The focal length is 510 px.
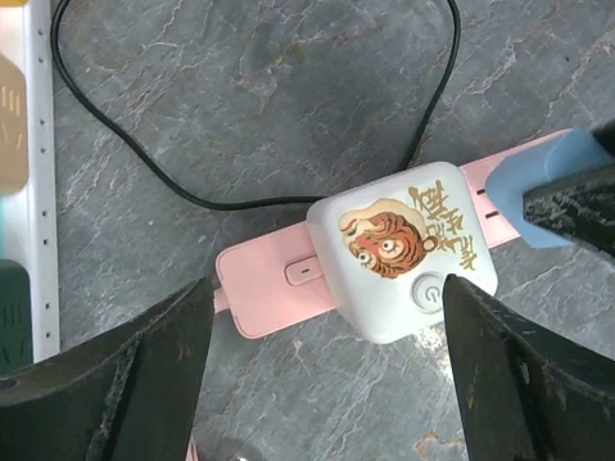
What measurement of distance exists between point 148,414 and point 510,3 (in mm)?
293

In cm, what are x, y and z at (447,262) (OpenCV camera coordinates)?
(5.1, 1.2, 18.2)

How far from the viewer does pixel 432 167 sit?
0.599ft

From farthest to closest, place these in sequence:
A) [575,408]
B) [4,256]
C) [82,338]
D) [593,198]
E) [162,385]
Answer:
[82,338]
[4,256]
[593,198]
[162,385]
[575,408]

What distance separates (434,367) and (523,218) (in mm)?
108

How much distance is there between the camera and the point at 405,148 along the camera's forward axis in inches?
10.80

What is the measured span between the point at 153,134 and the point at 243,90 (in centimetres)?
5.1

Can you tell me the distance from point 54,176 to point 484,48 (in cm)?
23.9

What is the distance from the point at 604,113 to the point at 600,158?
13.9 centimetres

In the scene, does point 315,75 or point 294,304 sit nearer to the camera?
point 294,304

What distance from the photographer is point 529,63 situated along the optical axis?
286 millimetres

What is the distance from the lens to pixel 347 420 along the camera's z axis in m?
0.26

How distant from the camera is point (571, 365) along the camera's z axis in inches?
3.21

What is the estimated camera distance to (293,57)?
0.881 feet

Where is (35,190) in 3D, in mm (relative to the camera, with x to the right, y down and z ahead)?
(-118, -17, 223)

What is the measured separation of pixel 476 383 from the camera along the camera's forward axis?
0.369ft

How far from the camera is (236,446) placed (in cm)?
25.6

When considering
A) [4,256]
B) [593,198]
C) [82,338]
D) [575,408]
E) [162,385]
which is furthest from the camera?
[82,338]

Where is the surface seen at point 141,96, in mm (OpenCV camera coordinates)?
(-83, -67, 258)

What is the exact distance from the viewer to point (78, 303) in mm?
250

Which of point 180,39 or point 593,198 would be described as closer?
point 593,198

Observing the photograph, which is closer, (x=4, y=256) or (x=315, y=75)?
(x=4, y=256)

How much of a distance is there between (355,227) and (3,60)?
0.15 metres
